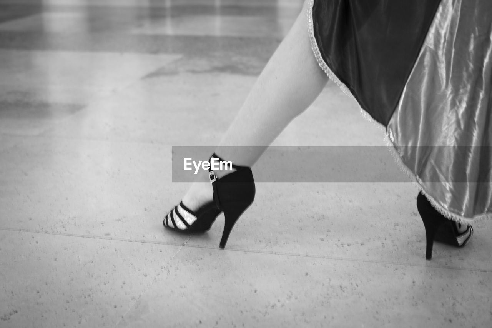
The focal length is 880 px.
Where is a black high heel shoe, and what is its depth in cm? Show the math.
Position in the image: (223, 201)
Edge pixels: (176, 230), (253, 178)
Span in the image = √((253 − 176)² + (230 − 178)²) = 93 px
Actual span ≈ 18.5 cm
Depth = focal length × actual span ÷ span in the image = 880 × 18.5 ÷ 93 = 175.1 cm
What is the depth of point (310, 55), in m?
1.63
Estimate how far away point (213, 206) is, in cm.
178.5
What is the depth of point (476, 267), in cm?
172.4
